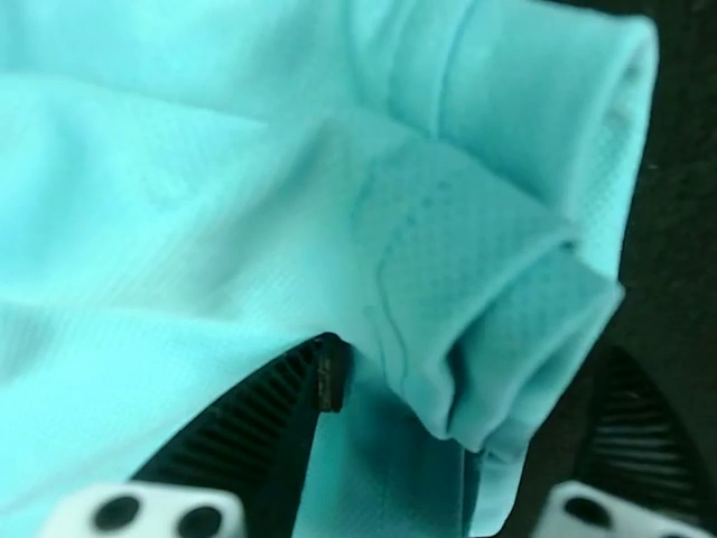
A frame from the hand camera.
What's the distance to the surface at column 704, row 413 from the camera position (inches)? Approximately 5.1 in.
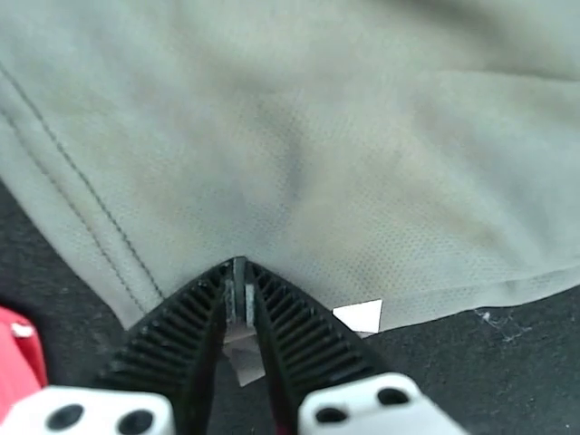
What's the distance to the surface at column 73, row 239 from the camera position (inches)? Approximately 5.4 in.
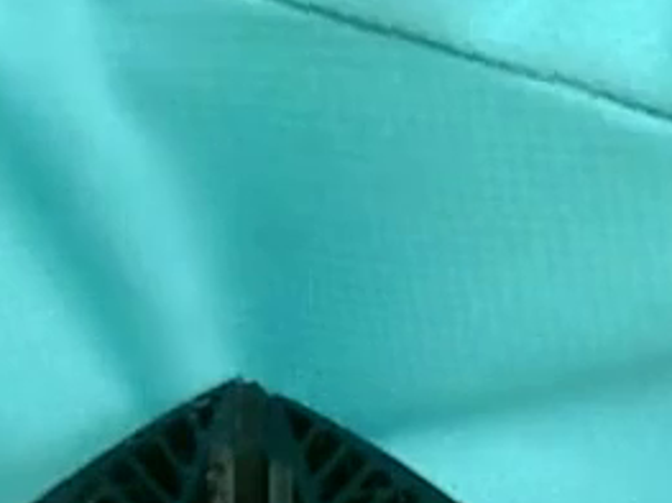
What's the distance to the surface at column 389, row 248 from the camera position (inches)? Approximately 5.2 in.
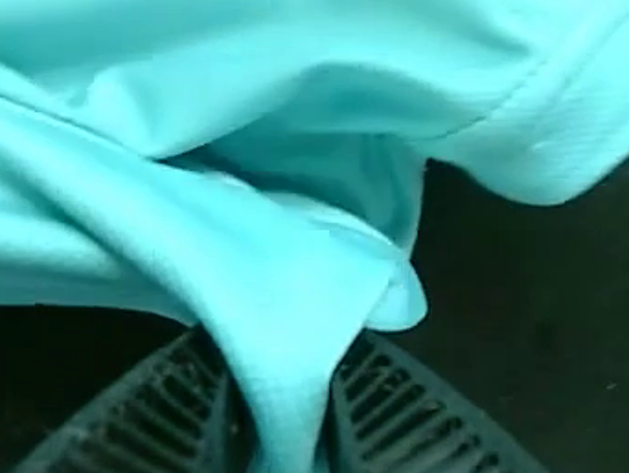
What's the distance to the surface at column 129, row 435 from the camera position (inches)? Approximately 3.9 in.
